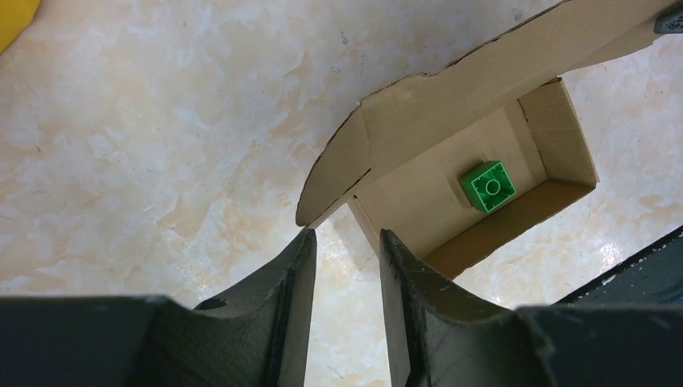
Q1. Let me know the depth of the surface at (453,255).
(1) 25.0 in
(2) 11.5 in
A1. 2

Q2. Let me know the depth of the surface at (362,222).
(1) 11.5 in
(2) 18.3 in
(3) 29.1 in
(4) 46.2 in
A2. 1

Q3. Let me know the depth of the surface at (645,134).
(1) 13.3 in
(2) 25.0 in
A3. 1

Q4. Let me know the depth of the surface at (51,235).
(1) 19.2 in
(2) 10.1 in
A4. 2

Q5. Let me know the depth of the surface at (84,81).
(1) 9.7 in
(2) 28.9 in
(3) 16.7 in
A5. 1

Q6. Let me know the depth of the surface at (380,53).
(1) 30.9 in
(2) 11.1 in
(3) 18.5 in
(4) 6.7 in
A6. 2

